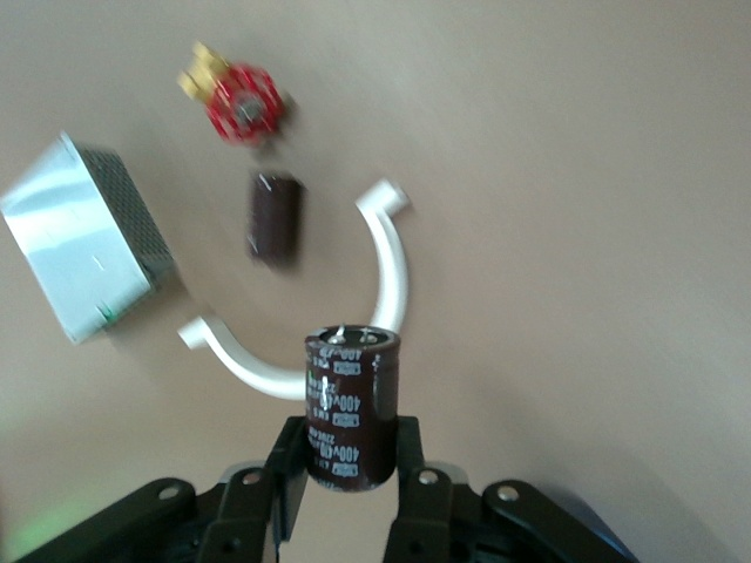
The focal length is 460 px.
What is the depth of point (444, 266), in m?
0.302
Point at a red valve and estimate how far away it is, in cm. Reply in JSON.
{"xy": [243, 104], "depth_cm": 29.5}
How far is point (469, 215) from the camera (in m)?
0.293
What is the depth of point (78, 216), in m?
0.344
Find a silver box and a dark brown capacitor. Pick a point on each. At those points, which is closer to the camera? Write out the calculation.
Silver box: pixel (82, 241), depth ~ 34.6 cm
Dark brown capacitor: pixel (352, 406), depth ~ 13.8 cm
Depths: 13.8 < 34.6
Closer: dark brown capacitor
